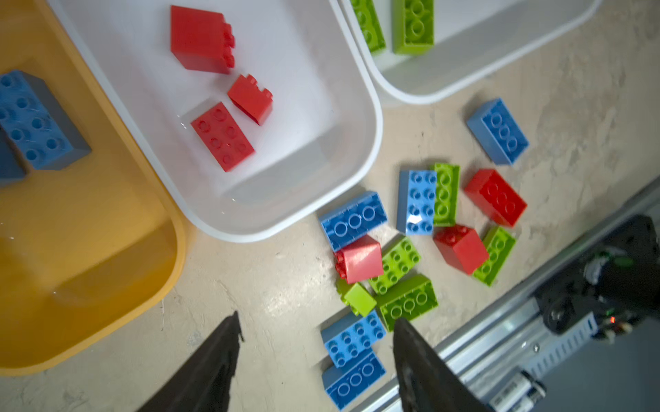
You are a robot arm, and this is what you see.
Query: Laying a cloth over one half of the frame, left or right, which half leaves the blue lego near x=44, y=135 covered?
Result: left
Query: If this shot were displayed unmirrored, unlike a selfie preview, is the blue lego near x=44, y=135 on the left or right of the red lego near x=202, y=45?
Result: left
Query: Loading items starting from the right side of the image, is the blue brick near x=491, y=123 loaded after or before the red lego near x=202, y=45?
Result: before
